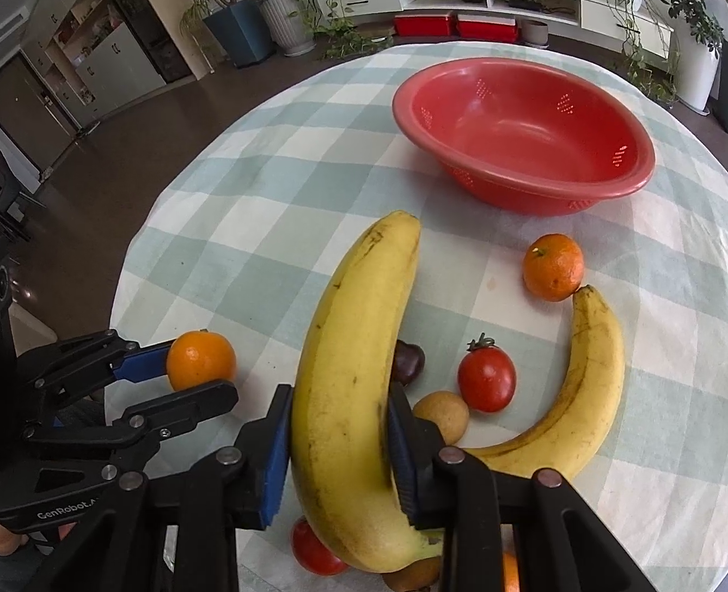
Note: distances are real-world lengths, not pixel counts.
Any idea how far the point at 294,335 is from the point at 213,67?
317.7 cm
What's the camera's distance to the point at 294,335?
20.0 cm
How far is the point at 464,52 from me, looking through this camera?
36.6 cm
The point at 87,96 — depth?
264.6 cm
